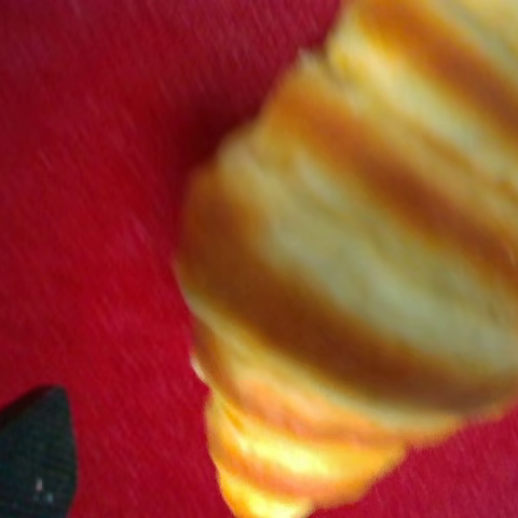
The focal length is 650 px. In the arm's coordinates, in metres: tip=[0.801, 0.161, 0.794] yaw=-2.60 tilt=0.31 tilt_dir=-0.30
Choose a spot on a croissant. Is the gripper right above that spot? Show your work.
Croissant: at (372, 271)
Going straight down, the gripper lands at: (375, 344)
Offset right in the image ≈ 0.005 m
Offset up in the image ≈ 0.028 m
Image right, in the arm's axes = (cos(yaw), sin(yaw)) = (cos(-2.60), sin(-2.60)) = (-0.857, -0.516)
Image up, in the arm's axes = (-sin(yaw), cos(yaw)) = (0.516, -0.857)
Move = offset right × image right + offset up × image up = 0.005 × (-0.857, -0.516) + 0.028 × (0.516, -0.857) = (0.010, -0.027) m
Target = tip + move = (0.801, 0.161) + (0.010, -0.027) = (0.811, 0.134) m
Distance to move = √(0.010² + (-0.027)²) = 0.029 m
Lined up (within 0.02 m)? 0.029 ≥ 0.02, so no
